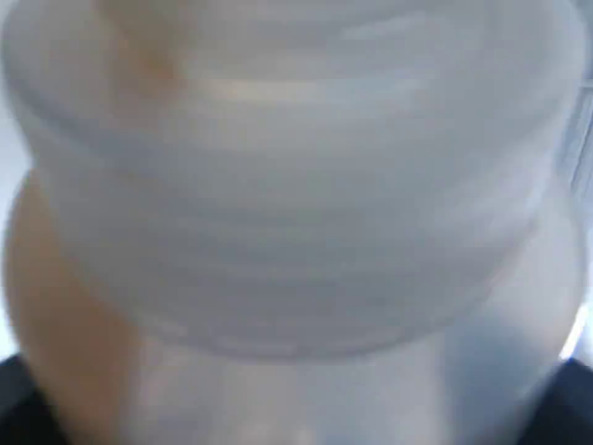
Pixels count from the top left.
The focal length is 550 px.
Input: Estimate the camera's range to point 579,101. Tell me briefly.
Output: The range from the camera to point 579,101 is 109 cm.
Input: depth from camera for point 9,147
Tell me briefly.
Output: The range from the camera to point 9,147 is 28 cm.
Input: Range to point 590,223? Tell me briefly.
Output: From the viewpoint of this photo, point 590,223 is 128 cm away.
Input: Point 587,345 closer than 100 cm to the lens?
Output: no
